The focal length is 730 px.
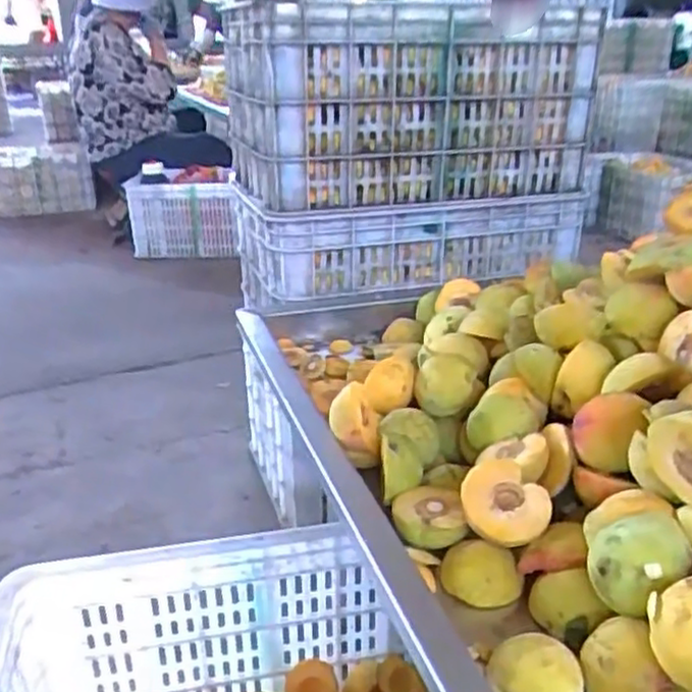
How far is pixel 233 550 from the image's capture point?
77.1cm

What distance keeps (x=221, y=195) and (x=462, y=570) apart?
222.4 centimetres

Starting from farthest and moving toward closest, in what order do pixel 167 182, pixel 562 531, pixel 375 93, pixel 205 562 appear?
pixel 167 182, pixel 375 93, pixel 205 562, pixel 562 531

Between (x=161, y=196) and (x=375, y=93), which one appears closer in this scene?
(x=375, y=93)

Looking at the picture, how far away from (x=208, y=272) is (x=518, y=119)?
5.944 ft

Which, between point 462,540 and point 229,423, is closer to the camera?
point 462,540

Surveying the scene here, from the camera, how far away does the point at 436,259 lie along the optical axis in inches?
44.23

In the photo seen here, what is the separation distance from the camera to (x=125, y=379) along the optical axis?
1.865 meters

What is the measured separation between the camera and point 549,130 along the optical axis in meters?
1.106

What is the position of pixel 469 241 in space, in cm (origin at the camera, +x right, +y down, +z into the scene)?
(18.9, -16.1, 112.6)

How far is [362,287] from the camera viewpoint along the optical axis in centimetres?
110.5

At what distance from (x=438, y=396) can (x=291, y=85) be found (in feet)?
1.550

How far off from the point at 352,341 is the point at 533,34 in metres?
0.517

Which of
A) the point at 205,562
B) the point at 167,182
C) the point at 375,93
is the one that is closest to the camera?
the point at 205,562

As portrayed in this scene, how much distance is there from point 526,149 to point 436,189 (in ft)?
0.502

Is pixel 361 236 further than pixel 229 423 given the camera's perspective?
No

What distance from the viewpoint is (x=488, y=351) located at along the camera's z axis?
0.785m

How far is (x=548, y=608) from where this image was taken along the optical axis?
480 mm

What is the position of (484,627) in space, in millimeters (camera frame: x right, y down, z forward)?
(97, 197, 508)

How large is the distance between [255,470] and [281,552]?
642 mm

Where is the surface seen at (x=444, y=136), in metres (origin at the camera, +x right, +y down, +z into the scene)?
(0.142, -0.301, 1.059)

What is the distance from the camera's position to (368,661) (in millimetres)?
865

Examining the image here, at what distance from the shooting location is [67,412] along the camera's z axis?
1594 millimetres
